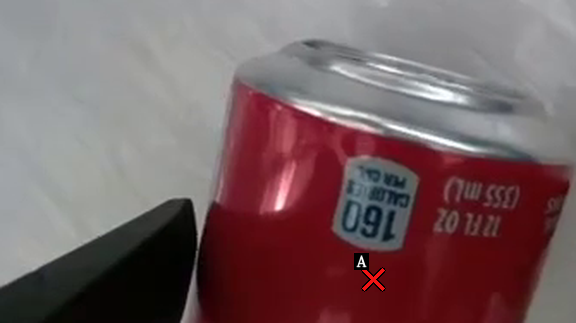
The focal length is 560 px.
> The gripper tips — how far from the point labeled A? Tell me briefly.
roughly 2.9 centimeters
